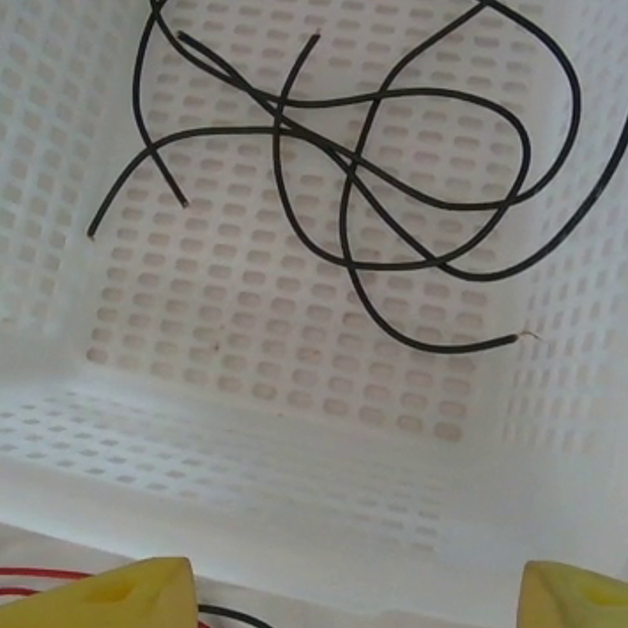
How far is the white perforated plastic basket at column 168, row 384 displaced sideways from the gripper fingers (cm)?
8.2 to the left
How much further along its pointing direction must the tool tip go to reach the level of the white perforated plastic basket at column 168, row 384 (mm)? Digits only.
194
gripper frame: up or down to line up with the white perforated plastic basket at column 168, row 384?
down
